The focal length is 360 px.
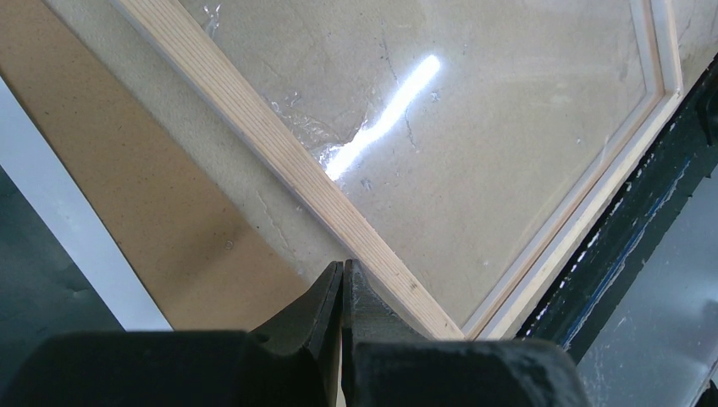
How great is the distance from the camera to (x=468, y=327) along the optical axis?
0.29 m

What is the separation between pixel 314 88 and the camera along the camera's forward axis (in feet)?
0.62

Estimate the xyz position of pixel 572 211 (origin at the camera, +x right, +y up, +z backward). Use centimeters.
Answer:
(18.3, -0.4, -31.8)

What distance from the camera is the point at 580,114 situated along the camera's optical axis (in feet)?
1.00

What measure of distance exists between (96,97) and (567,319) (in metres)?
0.42

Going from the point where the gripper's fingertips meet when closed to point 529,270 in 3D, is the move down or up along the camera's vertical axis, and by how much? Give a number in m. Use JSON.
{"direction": "down", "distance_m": 0.028}

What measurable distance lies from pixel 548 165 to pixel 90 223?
1.012 ft

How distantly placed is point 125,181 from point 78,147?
2.0 cm

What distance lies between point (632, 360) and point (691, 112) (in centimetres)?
31.4

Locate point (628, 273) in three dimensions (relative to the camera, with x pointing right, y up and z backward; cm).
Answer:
(29.7, -7.4, -40.5)

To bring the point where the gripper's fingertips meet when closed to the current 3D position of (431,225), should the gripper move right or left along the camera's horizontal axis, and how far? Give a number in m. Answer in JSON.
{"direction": "right", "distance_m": 0.054}

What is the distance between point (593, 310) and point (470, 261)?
8.10 inches

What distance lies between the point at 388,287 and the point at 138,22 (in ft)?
0.60

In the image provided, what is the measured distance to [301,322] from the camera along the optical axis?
0.272 feet

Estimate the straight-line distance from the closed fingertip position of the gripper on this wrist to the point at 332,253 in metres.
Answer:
0.07

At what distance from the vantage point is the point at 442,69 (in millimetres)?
225

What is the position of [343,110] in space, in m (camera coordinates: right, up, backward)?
(-0.012, 0.053, -0.199)

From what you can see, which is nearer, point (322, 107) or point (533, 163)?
point (322, 107)

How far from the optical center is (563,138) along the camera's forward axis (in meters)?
0.30

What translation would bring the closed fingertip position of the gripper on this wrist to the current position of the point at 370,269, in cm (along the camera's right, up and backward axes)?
(1.1, -1.3, -7.4)

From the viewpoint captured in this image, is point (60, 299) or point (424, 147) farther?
point (424, 147)

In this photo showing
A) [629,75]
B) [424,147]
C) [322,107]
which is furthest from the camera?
[629,75]

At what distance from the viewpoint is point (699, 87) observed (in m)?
0.40

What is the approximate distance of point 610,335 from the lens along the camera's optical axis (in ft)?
1.38

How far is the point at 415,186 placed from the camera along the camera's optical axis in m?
0.24

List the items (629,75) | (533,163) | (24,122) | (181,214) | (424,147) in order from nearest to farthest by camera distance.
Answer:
(24,122)
(181,214)
(424,147)
(533,163)
(629,75)

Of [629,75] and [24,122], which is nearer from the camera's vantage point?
[24,122]
